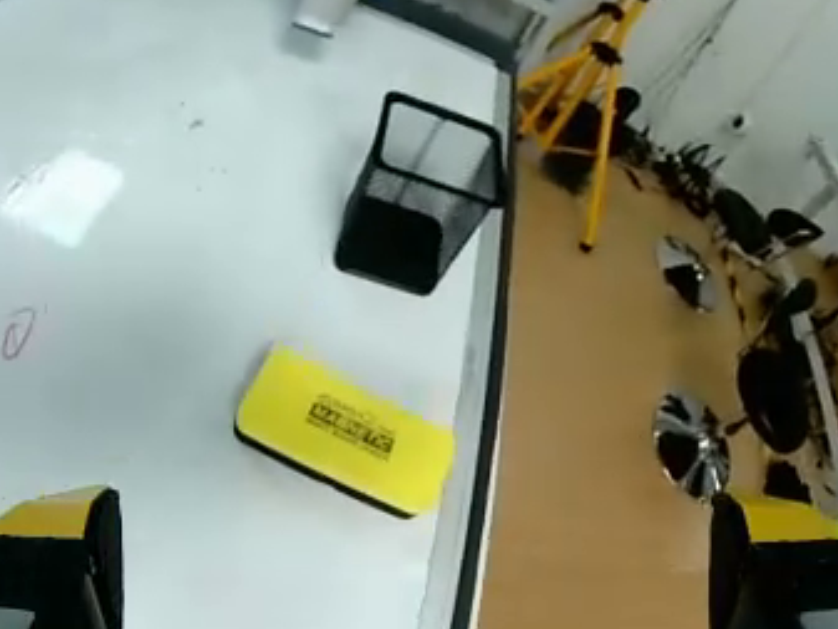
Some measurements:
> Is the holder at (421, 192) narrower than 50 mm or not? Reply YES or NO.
NO
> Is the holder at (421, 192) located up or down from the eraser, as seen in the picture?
Up
